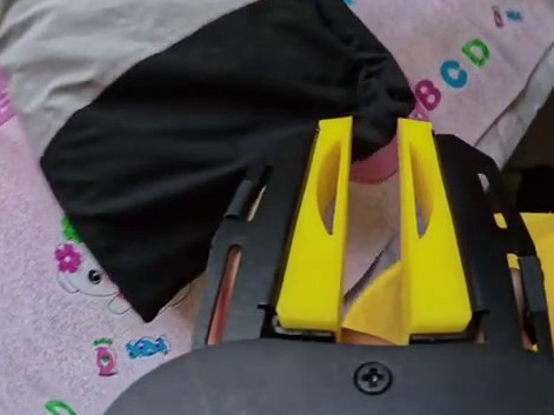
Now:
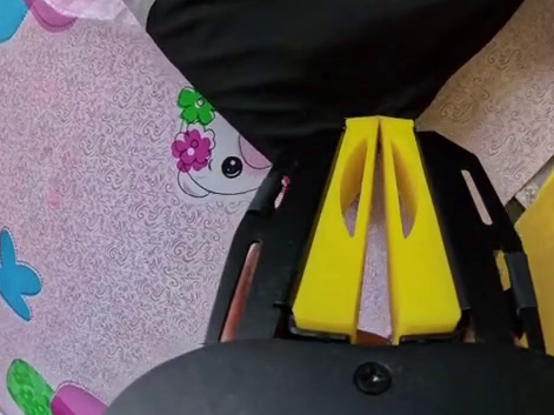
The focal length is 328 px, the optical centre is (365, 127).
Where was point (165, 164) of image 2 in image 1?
[49, 262]
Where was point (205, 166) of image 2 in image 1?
[76, 271]
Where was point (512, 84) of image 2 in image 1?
hidden
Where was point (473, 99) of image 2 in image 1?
hidden
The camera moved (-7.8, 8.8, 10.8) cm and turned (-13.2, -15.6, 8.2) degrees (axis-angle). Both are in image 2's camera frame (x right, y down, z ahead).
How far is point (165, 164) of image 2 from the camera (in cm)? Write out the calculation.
Same point in image 1: (49, 262)
Lens distortion: too large to triangulate
Depth by eye ≈ 22.6 cm
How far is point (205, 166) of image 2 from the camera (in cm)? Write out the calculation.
Same point in image 1: (76, 271)
Lens distortion: too large to triangulate
Depth by eye ≈ 23.1 cm
